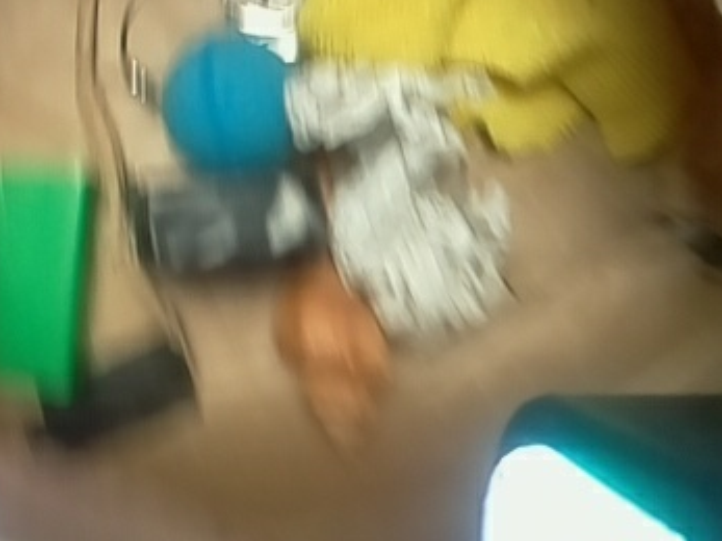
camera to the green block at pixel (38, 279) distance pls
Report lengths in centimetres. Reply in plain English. Looking through the camera, the green block at pixel (38, 279) is about 19.0 centimetres away.
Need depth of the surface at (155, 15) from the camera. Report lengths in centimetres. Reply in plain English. Seen from the camera, the surface at (155, 15) lies at a depth of 20.9 centimetres.
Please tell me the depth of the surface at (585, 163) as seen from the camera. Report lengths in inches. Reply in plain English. The surface at (585, 163) is at a depth of 8.5 inches.
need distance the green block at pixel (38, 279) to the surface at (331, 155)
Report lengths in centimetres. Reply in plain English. The distance of the green block at pixel (38, 279) from the surface at (331, 155) is about 9.3 centimetres.
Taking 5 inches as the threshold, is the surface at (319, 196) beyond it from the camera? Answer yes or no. Yes
